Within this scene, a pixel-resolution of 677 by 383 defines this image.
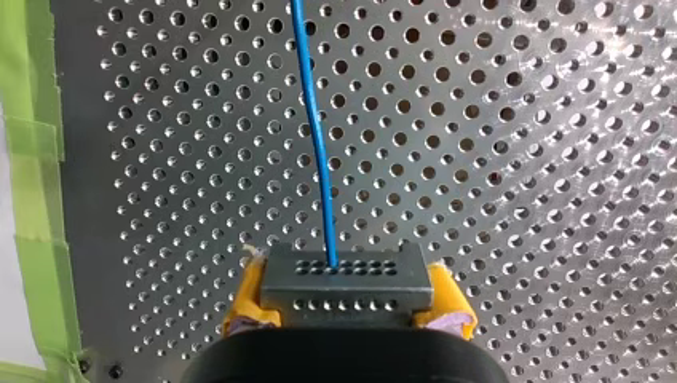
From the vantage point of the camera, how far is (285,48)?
11.34 inches

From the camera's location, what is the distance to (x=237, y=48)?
0.292 m

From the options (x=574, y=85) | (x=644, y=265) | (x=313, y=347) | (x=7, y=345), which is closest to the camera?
(x=313, y=347)

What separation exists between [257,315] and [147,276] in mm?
267

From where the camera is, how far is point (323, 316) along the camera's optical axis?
0.128 meters

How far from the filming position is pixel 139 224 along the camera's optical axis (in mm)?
349

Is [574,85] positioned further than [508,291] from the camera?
No

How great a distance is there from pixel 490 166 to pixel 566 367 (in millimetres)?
159

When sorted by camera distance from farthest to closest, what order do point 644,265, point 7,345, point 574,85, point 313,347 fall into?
point 7,345
point 644,265
point 574,85
point 313,347

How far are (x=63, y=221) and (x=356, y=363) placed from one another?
33.8 centimetres

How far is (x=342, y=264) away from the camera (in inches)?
5.32

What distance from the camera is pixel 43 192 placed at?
1.140 ft

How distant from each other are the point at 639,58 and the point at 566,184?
7.9 centimetres

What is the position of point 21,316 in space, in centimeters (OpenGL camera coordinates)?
(-26.2, -9.2, -39.6)

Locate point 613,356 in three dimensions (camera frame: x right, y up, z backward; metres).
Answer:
(0.189, -0.105, -0.334)

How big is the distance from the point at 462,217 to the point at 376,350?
232mm

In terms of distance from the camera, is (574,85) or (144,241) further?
(144,241)

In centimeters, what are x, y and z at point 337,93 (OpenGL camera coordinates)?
(-0.2, 6.8, -29.3)

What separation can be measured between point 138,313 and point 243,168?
0.153m

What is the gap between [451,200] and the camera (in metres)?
0.307

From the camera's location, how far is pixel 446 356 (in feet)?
0.292

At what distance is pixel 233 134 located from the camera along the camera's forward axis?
1.022ft

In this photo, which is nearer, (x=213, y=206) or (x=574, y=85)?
(x=574, y=85)
